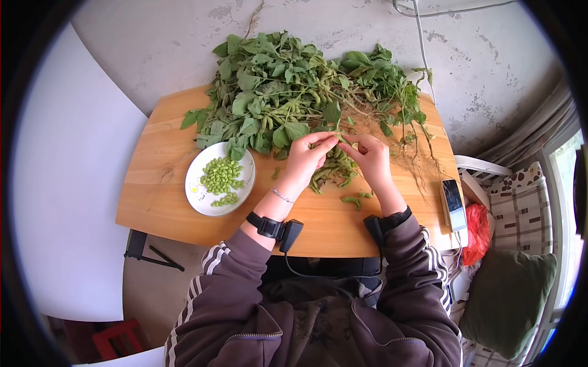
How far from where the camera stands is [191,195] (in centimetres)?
42.7

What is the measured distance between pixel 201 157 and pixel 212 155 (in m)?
0.03

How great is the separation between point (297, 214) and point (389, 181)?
8.77 inches

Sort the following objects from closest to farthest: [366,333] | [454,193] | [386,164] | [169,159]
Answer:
[366,333] < [386,164] < [454,193] < [169,159]

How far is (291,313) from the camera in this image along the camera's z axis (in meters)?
0.28

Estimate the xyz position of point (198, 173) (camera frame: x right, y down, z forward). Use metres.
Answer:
(-0.284, -0.052, 0.460)

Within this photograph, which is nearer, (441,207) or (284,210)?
(284,210)

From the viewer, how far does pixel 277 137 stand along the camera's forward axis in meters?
0.47

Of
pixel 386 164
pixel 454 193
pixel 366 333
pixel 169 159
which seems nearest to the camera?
pixel 366 333

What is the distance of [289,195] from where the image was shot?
14.50 inches

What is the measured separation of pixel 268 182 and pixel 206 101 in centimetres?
42.1

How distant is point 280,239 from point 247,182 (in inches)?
6.56

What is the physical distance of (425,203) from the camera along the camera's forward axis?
426 mm

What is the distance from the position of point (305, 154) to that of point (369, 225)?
0.651 feet

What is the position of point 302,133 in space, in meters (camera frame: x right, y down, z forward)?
(0.001, -0.148, 0.456)

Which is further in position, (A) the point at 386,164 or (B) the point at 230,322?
(A) the point at 386,164

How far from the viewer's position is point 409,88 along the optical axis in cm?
44.3

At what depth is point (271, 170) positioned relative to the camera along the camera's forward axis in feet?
1.55

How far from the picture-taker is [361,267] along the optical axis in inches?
20.90

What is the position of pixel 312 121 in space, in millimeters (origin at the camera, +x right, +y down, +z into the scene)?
(31, -199, 507)

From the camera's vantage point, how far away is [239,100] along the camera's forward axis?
0.42 m

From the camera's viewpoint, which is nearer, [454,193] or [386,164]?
[386,164]

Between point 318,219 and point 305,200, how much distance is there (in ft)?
0.18
